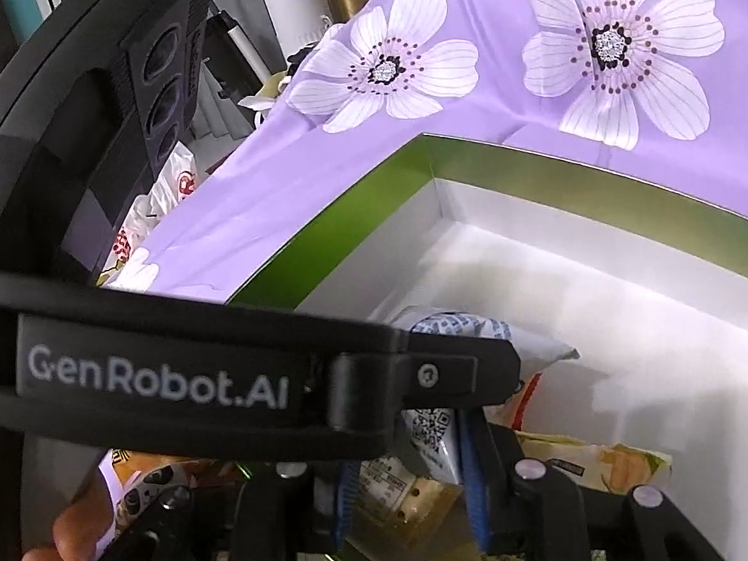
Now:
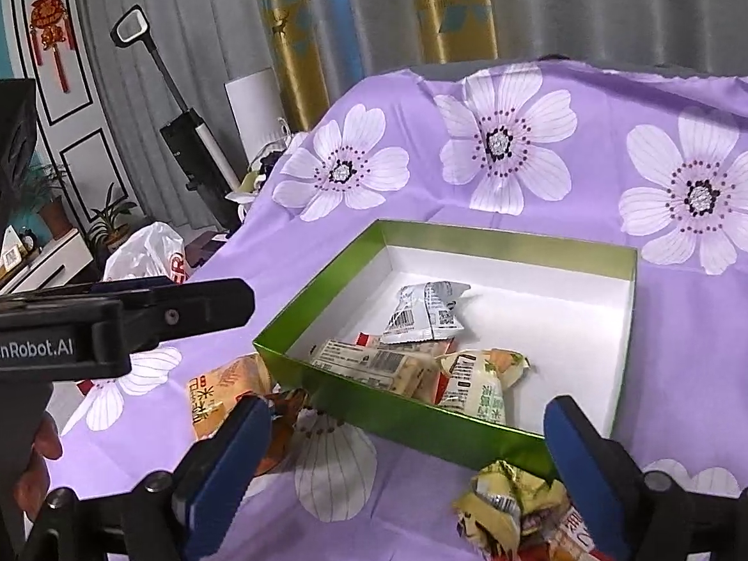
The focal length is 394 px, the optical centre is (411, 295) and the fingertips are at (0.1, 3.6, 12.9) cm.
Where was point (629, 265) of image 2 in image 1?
out of view
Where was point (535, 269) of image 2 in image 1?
[683, 259]
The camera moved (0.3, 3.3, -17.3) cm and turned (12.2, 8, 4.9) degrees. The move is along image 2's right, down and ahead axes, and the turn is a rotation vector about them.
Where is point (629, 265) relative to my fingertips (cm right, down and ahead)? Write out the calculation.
Same point in image 1: out of view, so can't triangulate
Depth ≈ 30.5 cm
Right of the camera ≈ 19.0 cm
Down from the camera ≈ -2.6 cm
From the fingertips = (right, down, depth) − fingertips = (19.0, -2.6, 30.5) − (0.1, 3.6, 12.9) = (18.9, -6.2, 17.6) cm
Is that point where the fingertips would close? no
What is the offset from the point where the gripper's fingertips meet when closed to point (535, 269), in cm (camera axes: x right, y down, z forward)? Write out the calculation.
Same point in image 1: (683, 259)
Lens distortion: too large to triangulate
Depth ≈ 36.1 cm
Right of the camera ≈ 11.7 cm
Down from the camera ≈ -2.4 cm
From the fingertips = (right, down, depth) − fingertips = (11.7, -2.4, 36.1) − (0.1, 3.6, 12.9) = (11.6, -6.0, 23.2) cm
Is that point where the fingertips would close? no
